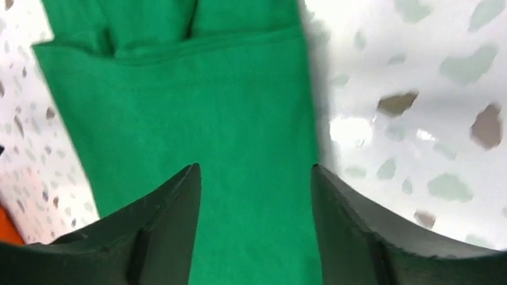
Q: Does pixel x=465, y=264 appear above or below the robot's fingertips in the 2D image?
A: below
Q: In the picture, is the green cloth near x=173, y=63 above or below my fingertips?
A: above
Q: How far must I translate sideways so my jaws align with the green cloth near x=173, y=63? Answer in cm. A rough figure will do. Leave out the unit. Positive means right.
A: -5
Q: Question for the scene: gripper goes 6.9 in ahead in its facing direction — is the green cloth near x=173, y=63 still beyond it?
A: no
